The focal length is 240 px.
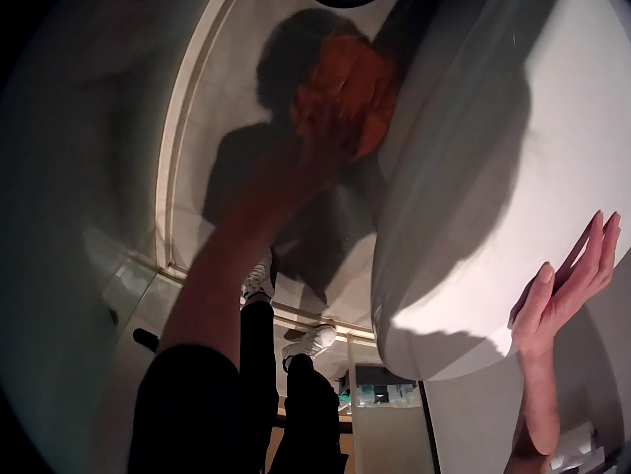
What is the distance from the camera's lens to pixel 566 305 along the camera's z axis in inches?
4.96

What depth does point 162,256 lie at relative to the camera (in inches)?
27.11

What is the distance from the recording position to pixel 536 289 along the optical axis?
0.478 ft

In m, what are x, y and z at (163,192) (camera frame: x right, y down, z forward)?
(-0.410, -0.118, 0.549)

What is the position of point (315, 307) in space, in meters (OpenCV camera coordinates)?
(-0.001, 0.250, 0.837)

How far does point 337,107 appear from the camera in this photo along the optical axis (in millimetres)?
445

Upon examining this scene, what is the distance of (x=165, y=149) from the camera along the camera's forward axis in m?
0.48

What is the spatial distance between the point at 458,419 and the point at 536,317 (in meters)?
0.72

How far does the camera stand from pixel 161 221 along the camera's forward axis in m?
0.60

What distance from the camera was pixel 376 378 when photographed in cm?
101.3

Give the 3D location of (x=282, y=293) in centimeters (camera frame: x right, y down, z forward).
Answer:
(-10.8, 18.0, 76.4)

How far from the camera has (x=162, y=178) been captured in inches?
20.70

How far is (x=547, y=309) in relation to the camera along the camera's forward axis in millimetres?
145

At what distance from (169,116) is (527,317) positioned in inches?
27.85
